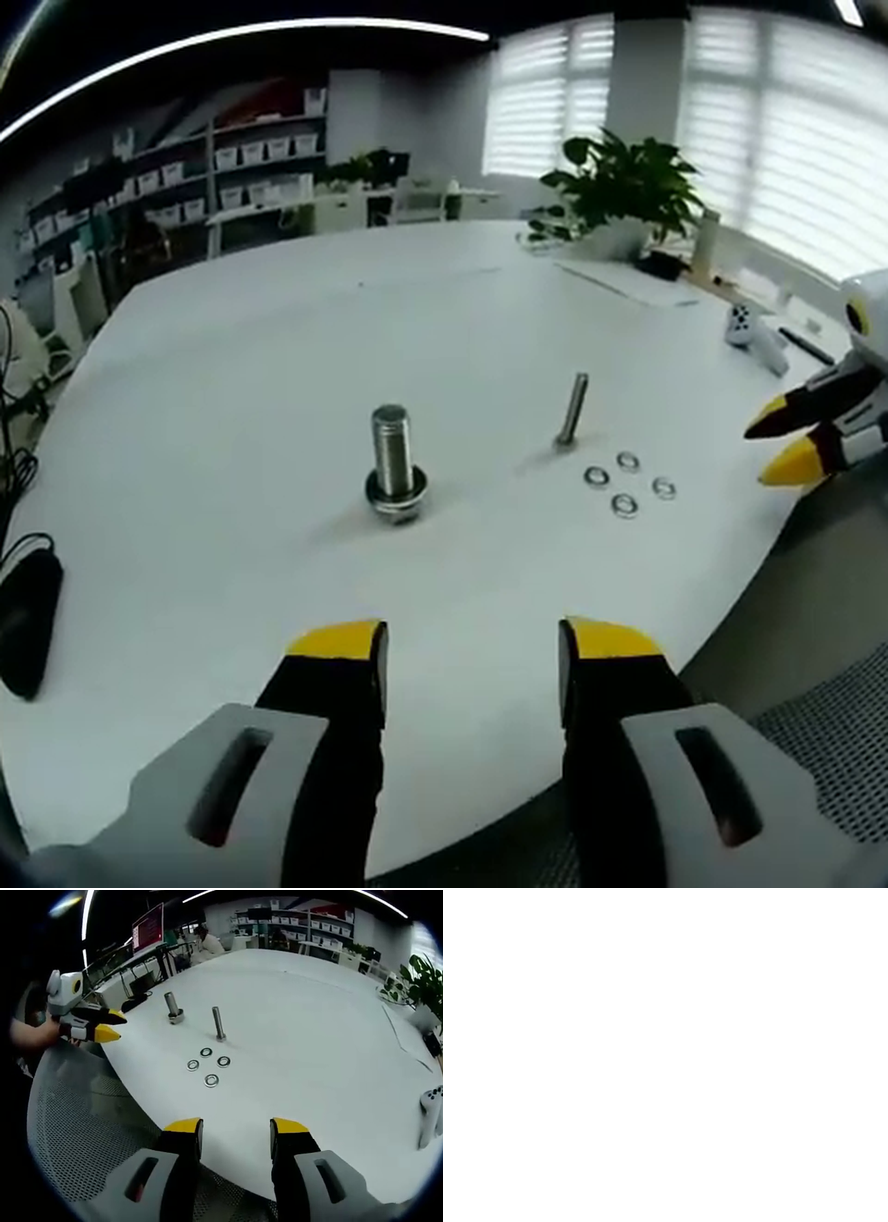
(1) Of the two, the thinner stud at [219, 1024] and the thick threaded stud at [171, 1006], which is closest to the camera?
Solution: The thinner stud
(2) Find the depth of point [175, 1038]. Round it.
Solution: About 26 cm
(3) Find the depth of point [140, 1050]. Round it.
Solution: About 26 cm
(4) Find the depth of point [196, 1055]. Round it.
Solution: About 23 cm
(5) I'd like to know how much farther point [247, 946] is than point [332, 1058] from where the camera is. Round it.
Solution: About 294 cm
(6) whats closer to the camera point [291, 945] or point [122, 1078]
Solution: Point [122, 1078]
